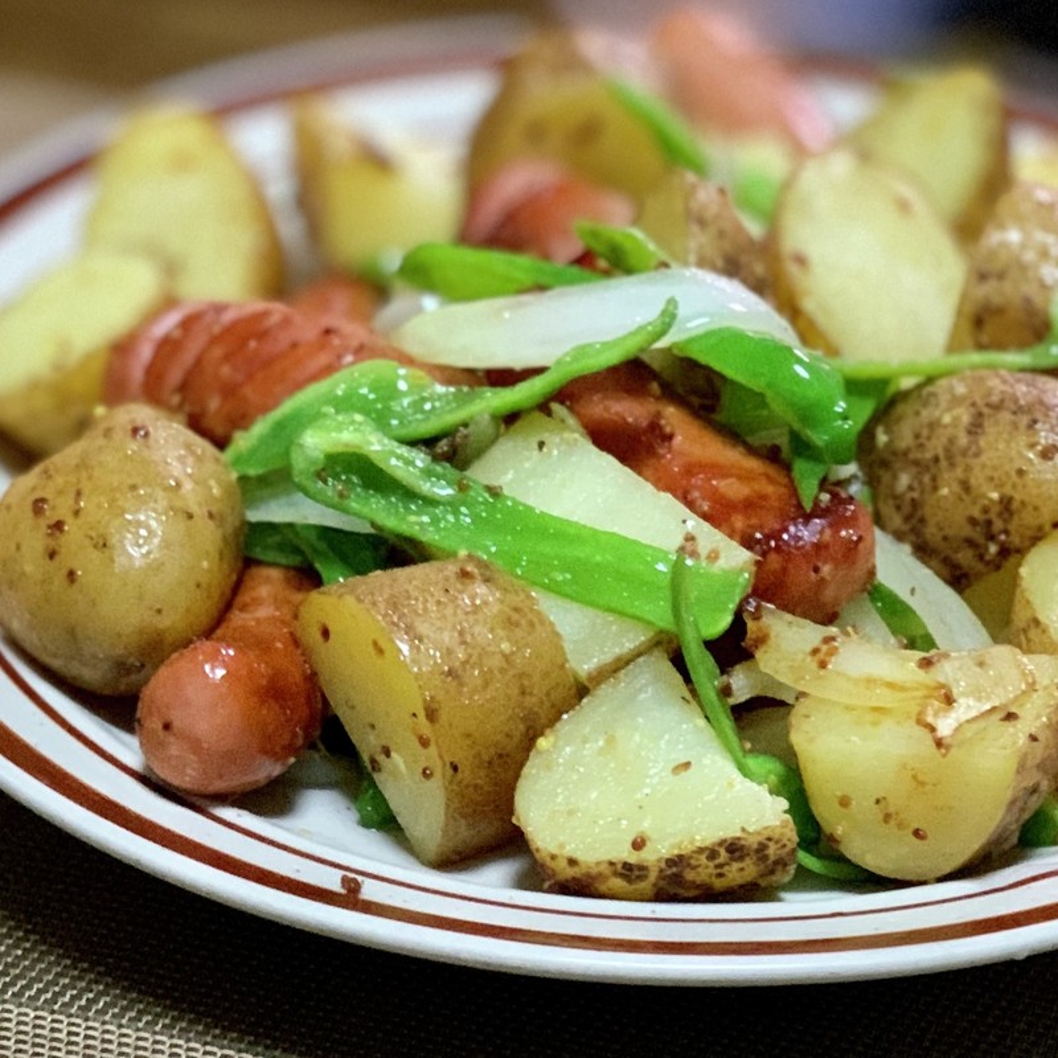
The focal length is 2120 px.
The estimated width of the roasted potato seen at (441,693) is 4.4 centimetres.
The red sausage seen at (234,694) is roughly 2.5 centimetres across.
